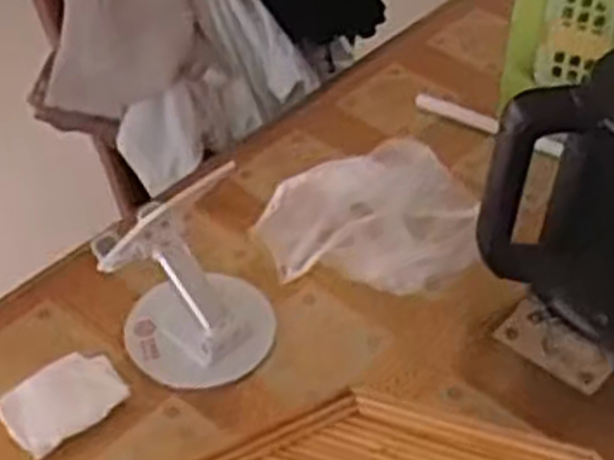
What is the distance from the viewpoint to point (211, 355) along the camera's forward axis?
674mm

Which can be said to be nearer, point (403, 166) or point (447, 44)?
point (403, 166)

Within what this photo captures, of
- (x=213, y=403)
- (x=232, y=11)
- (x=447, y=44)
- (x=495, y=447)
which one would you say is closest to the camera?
(x=495, y=447)

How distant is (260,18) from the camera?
3.558 ft

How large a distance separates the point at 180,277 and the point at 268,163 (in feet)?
0.60

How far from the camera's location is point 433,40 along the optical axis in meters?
0.96

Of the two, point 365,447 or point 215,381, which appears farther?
point 215,381

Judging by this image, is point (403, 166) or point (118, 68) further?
point (118, 68)

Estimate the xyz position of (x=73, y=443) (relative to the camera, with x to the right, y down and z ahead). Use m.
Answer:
(-0.137, 0.126, 0.640)

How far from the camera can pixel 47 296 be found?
743mm

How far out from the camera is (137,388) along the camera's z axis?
2.203 feet

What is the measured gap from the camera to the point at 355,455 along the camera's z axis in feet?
1.98

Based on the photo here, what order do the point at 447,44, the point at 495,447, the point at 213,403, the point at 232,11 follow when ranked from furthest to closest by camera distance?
the point at 232,11
the point at 447,44
the point at 213,403
the point at 495,447

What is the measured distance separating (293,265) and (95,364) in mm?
140

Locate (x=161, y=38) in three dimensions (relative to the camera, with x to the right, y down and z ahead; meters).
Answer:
(-0.138, -0.183, 1.027)

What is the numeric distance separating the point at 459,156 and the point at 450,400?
26.9cm

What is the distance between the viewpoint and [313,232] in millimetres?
713

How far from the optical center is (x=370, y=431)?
61.1 centimetres

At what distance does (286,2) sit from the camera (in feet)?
3.55

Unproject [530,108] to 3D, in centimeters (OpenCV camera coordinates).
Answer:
(13.1, -7.2, 61.9)

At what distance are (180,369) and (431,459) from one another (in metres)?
0.18

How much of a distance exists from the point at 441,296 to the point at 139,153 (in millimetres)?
439

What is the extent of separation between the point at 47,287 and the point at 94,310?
48 millimetres
